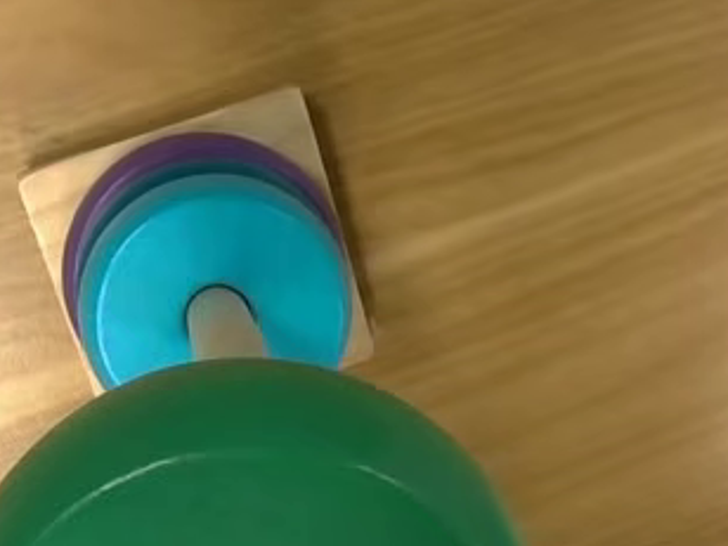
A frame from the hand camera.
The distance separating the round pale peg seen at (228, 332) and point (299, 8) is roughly 13.1 centimeters.
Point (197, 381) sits 8.4 centimeters from the camera.
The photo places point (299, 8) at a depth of 27.8 centimeters.
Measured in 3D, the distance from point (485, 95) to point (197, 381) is 22.9 centimeters.
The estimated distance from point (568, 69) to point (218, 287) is 14.8 centimeters.
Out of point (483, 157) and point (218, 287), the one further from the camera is point (483, 157).
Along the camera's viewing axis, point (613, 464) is 33.4 centimeters out.
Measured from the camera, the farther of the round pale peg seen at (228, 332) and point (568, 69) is point (568, 69).
